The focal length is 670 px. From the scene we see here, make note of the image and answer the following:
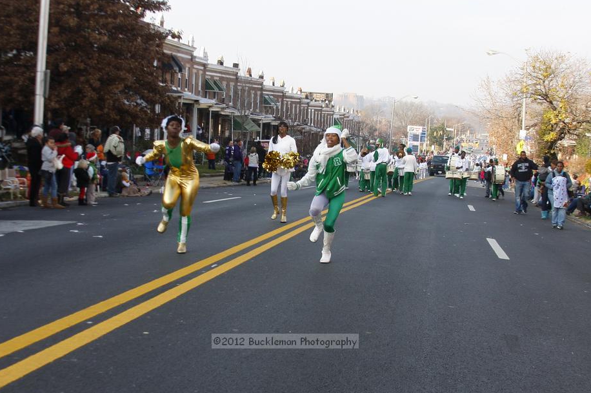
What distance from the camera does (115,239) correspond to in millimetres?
10565

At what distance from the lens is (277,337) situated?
218 inches

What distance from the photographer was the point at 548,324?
267 inches

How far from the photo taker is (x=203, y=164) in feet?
135

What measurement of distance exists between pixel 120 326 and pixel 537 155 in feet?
129

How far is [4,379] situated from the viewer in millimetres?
4203

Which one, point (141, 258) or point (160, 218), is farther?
point (160, 218)

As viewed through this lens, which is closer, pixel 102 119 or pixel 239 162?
pixel 102 119

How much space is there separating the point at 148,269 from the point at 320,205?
2.70 meters

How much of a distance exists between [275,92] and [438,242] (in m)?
64.7

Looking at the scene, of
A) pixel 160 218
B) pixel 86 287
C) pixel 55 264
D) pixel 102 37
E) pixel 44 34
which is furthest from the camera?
pixel 102 37

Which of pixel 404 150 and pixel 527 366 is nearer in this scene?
pixel 527 366

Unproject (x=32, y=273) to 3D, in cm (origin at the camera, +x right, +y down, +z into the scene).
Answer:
(-301, 88, 761)

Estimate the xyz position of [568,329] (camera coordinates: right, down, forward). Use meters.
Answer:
(2.71, 1.32, 6.66)

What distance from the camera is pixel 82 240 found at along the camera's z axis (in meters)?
10.3

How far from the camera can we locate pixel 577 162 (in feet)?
118

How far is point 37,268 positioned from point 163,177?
17.5m

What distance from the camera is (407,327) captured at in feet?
20.3

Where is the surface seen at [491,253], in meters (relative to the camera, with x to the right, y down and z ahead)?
(3.37, 0.98, 11.56)

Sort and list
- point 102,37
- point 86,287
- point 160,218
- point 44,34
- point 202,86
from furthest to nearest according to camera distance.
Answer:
1. point 202,86
2. point 102,37
3. point 44,34
4. point 160,218
5. point 86,287

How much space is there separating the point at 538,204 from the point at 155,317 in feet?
78.6

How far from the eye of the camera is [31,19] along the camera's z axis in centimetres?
2428

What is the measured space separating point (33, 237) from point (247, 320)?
575 cm
